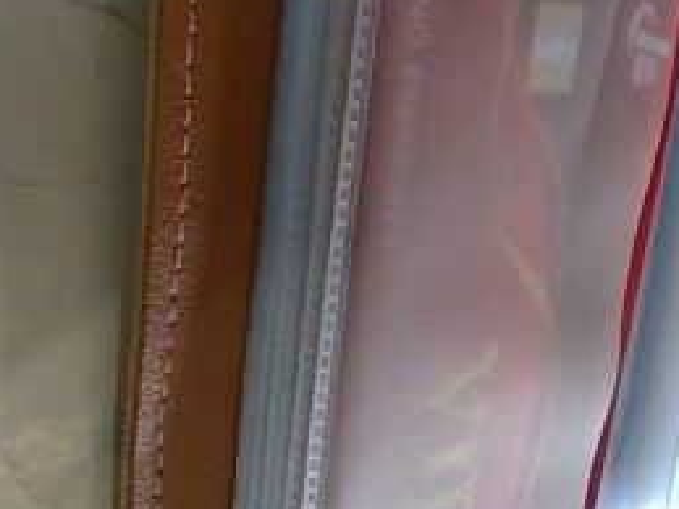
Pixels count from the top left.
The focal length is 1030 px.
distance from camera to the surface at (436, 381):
12.4 cm
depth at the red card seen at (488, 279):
12.4 cm
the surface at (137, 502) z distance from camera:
11.3 cm
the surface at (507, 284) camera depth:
12.7 cm
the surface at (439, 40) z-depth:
10.8 cm
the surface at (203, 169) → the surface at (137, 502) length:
3.7 cm
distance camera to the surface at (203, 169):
10.3 cm
